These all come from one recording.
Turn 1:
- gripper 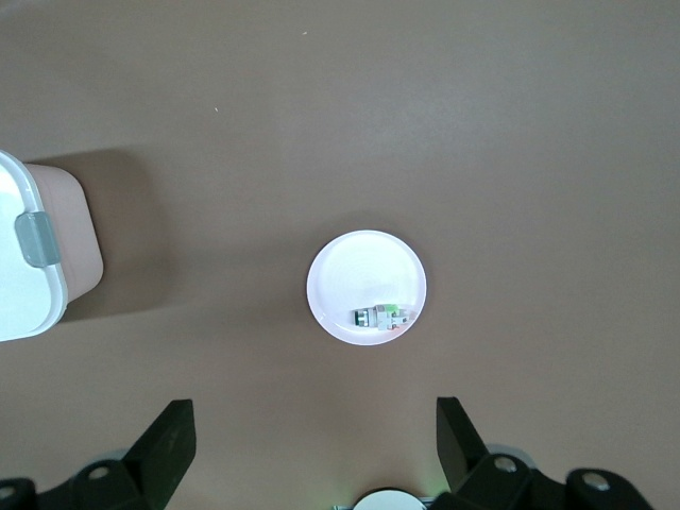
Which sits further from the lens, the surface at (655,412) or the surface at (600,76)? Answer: The surface at (655,412).
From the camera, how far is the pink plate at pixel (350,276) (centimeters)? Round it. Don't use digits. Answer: Sixty-five centimetres.
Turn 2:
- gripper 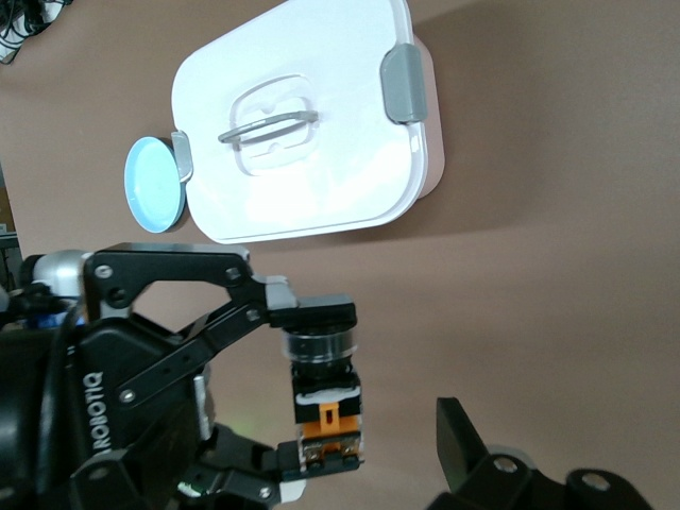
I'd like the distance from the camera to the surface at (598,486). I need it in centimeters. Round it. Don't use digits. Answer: Nine centimetres.
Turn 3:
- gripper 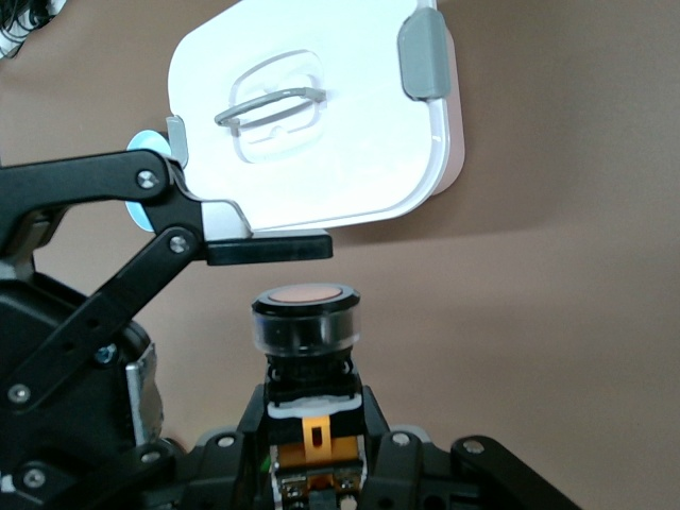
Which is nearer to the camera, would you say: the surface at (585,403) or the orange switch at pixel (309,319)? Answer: The orange switch at pixel (309,319).
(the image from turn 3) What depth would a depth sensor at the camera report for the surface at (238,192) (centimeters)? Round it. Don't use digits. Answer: Forty-four centimetres.
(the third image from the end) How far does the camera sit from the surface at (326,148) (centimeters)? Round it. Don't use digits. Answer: Sixty-one centimetres.
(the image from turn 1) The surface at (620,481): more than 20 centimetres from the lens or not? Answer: No.
